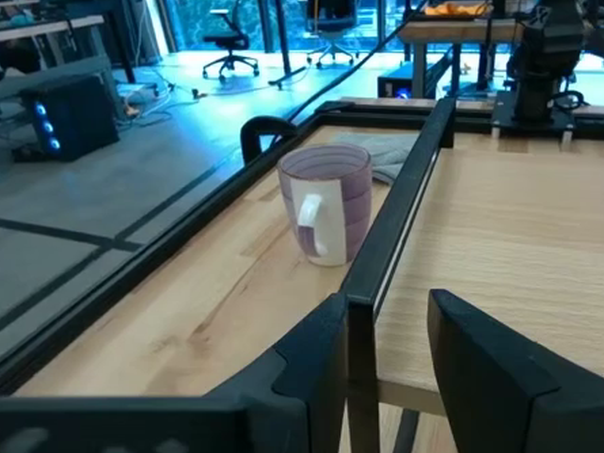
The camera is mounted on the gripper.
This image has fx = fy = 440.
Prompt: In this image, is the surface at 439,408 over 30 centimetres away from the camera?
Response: no

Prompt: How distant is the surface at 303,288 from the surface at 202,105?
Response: It's about 393 centimetres.

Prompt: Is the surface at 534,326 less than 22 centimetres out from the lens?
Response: yes

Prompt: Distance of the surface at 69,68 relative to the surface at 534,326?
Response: I'd say 368 centimetres.

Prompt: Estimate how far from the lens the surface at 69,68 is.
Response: Approximately 322 centimetres.

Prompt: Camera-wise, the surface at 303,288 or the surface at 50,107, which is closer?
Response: The closer one is the surface at 303,288.

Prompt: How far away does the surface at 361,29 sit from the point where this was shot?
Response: Estimated at 469 centimetres.

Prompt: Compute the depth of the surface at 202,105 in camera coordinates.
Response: 407 centimetres.

